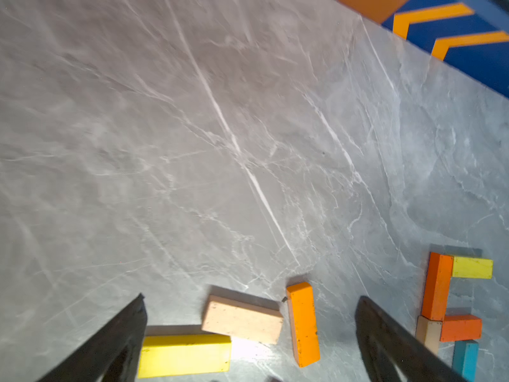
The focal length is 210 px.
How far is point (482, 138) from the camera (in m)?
0.355
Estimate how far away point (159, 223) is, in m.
0.221
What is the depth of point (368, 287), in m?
0.293
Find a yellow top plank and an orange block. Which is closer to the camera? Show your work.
Yellow top plank: pixel (470, 268), depth ≈ 32.8 cm
Orange block: pixel (301, 301), depth ≈ 24.9 cm
Comparison: 24.9 < 32.8
Closer: orange block
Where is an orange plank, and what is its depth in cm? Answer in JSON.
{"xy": [462, 328], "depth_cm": 32.5}
